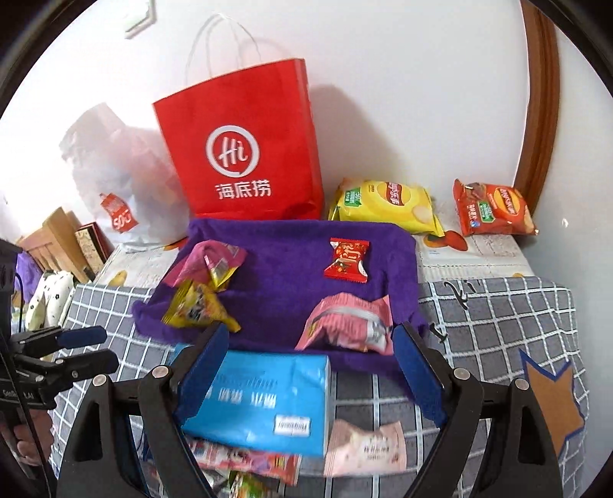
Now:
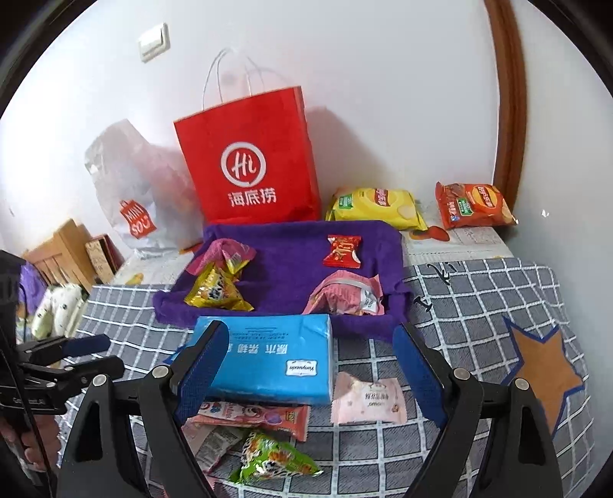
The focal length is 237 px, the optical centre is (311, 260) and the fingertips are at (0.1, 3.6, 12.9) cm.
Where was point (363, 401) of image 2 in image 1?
[361, 455]
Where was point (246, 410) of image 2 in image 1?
[231, 454]
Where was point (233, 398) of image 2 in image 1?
[216, 441]
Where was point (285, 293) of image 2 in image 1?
[279, 310]
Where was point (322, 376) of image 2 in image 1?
[316, 437]
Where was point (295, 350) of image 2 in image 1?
[285, 403]
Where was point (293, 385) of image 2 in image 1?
[283, 443]
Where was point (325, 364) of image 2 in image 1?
[320, 422]
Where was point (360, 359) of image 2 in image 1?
[361, 400]
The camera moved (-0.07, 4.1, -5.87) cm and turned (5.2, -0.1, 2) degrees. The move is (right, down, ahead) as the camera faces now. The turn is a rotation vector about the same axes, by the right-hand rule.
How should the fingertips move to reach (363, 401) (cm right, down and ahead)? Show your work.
Match in image 1: (361, 455)
Lens distortion: too large to triangulate
Depth by eye ≈ 18.6 cm
Right of the camera ≈ 4.8 cm
Down from the camera ≈ 13.0 cm
From the fingertips = (right, down, depth) - fingertips = (4.8, 13.0, 18.6) - (0.1, 3.6, 12.9) = (4.7, 9.4, 5.7) cm
Between the fingers? no
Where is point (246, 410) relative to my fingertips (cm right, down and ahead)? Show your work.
Match in image 1: (231, 454)
Lens distortion: too large to triangulate
Depth by eye ≈ 19.0 cm
Right of the camera ≈ -6.3 cm
Down from the camera ≈ 14.5 cm
From the fingertips = (right, down, depth) - fingertips = (-6.3, 14.5, 19.0) - (0.1, 3.6, 12.9) = (-6.4, 10.9, 6.1) cm
Between the fingers? no
